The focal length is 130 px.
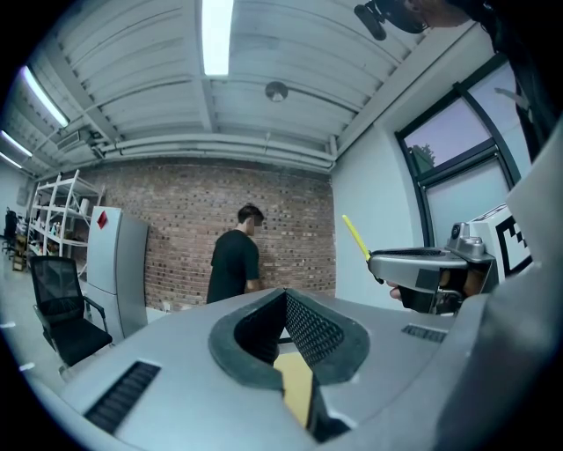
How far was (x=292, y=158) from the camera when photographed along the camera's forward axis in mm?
1653

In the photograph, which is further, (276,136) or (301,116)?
(276,136)

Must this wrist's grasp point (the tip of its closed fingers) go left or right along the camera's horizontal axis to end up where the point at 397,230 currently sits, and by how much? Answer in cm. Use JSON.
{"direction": "right", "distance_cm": 98.9}

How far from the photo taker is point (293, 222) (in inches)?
69.37

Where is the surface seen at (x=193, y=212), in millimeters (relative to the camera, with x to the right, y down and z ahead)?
(-1120, -138, 1451)

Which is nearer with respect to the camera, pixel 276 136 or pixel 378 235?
pixel 378 235

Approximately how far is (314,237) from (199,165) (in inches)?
74.77

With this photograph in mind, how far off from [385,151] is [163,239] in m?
2.683

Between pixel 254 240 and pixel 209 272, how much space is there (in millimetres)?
665

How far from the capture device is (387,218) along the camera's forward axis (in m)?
1.067

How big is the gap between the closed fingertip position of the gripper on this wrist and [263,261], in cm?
153.6

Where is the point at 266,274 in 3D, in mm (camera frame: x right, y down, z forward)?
(-214, 616, 1547)

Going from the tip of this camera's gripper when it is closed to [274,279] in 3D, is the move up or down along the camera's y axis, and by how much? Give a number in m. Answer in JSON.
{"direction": "down", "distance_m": 0.636}

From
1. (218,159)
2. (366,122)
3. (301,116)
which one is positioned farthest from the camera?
(218,159)

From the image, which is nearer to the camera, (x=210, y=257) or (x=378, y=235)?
(x=378, y=235)

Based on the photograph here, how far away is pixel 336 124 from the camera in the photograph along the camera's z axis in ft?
4.760

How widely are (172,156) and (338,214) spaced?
2.579 m

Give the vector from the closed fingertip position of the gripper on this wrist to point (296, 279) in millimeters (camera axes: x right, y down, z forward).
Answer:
(162, 666, 1516)

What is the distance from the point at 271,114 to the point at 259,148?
1.519ft

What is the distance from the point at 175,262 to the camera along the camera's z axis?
1292 millimetres

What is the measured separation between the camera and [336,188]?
1916 millimetres

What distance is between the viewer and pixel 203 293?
4.306 feet

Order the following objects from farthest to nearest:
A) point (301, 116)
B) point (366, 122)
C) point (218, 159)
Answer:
point (218, 159) > point (301, 116) > point (366, 122)

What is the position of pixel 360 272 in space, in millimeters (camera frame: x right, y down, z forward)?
(877, 560, 1348)

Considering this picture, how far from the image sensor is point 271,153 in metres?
1.569

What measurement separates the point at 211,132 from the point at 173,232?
1336 millimetres

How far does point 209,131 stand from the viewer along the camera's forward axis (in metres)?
1.336
